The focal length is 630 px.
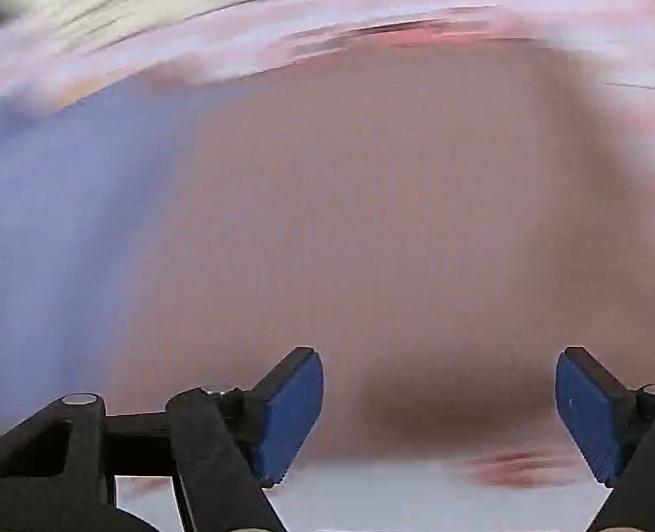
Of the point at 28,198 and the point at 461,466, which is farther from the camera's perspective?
the point at 28,198

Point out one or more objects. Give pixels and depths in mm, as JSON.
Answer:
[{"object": "cloth", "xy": [7, 221], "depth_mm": 314}]

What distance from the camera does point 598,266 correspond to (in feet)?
0.702

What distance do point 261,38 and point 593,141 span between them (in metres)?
0.235

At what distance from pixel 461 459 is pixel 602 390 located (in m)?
0.091

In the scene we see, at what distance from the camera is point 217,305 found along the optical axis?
0.242m

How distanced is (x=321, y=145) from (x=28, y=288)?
0.156 m

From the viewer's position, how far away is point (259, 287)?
0.245m

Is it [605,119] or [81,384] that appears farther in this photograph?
[605,119]

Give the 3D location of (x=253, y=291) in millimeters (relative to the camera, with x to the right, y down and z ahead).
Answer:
(-29, 10, 244)

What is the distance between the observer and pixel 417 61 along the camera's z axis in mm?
327

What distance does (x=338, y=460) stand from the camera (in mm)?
191

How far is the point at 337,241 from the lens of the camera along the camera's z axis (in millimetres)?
253

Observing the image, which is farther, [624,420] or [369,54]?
[369,54]

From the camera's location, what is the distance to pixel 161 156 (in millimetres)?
319

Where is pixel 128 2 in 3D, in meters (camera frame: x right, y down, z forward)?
(-0.166, -0.204, 0.459)

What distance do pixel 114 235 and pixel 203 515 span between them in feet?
0.780

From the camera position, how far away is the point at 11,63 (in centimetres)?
49.2
